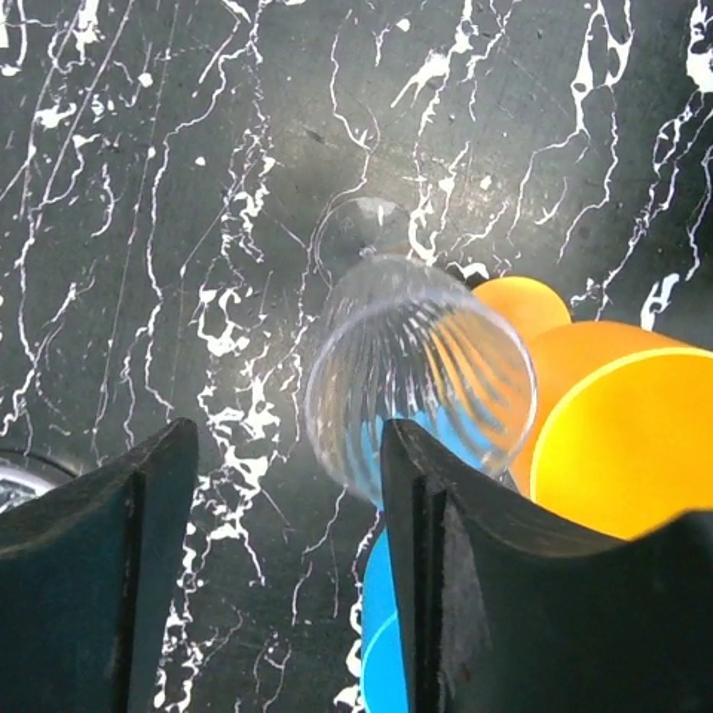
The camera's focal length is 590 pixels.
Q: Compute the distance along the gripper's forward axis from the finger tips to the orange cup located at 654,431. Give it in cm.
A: 3.6 centimeters.
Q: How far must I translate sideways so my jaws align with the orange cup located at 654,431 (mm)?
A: 136 millimeters to the right.
